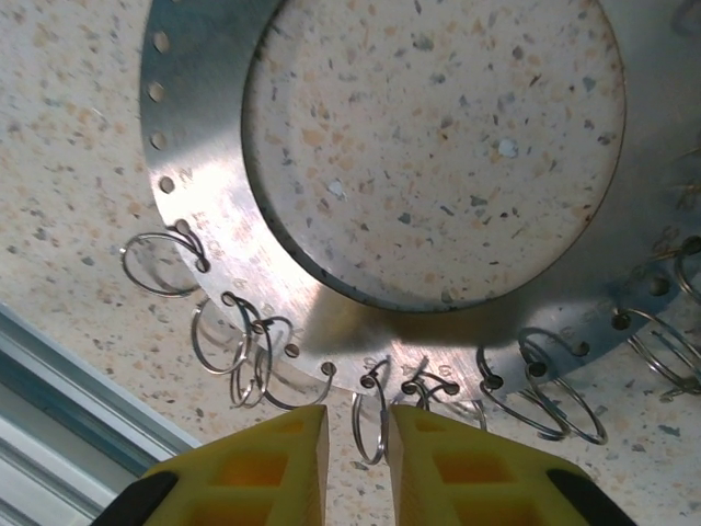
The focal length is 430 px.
Along the viewing direction, how far away is pixel <306, 408>?
about 8.8 centimeters
What's the z-distance of pixel <43, 412> from the camera?
about 16.1 centimeters
Guess how far pixel <72, 20> is from the lens.
about 10.7 centimeters
